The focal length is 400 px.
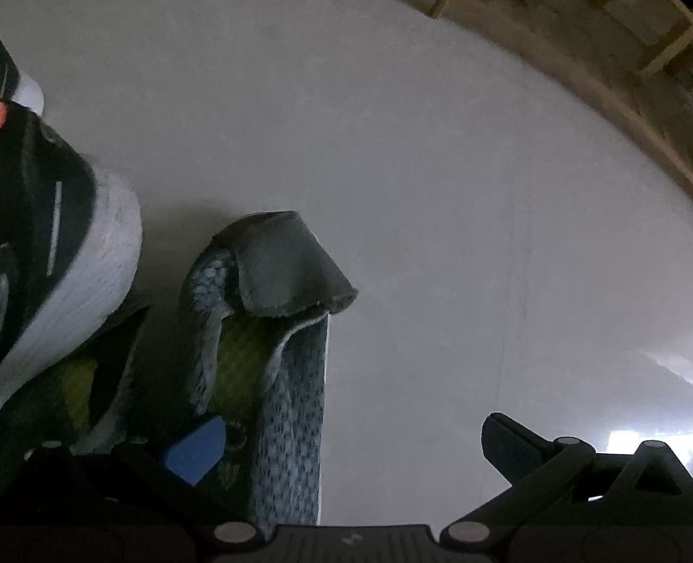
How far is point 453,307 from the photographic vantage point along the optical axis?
298mm

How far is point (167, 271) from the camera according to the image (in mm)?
245

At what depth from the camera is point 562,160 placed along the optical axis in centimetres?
41.0

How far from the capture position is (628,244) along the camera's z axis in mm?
407

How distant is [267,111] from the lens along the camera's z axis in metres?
0.310

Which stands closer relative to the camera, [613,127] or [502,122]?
[502,122]

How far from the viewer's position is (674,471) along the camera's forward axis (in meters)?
0.063

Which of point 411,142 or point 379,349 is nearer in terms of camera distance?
point 379,349

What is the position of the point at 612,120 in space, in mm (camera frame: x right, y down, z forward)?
(404, -260, 477)

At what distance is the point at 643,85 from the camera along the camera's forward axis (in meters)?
0.574

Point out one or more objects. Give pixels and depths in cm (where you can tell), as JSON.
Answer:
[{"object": "pale floor", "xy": [402, 146], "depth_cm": 33.7}, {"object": "grey knit shoe", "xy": [285, 385]}]

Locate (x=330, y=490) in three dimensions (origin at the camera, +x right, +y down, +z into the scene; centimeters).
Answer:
(-1.1, 13.3, 23.0)

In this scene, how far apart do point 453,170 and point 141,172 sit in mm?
263

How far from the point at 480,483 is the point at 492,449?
0.172 meters

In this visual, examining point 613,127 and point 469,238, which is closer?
point 469,238

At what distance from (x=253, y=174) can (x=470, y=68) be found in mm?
307

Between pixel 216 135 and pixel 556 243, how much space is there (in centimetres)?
32.7

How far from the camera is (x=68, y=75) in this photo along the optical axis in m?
0.270
